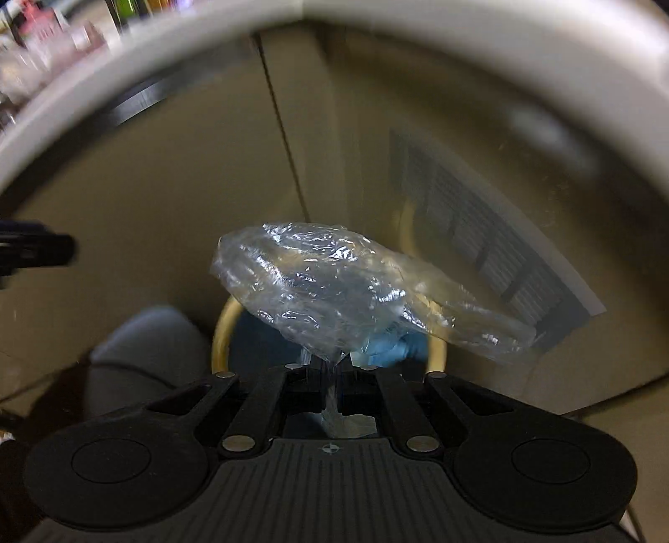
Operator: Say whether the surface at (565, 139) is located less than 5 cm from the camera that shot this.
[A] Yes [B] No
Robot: B
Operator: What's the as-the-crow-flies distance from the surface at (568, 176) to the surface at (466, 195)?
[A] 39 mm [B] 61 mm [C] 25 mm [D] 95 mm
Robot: D
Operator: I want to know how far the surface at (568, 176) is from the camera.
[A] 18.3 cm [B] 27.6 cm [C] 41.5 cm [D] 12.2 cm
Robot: D
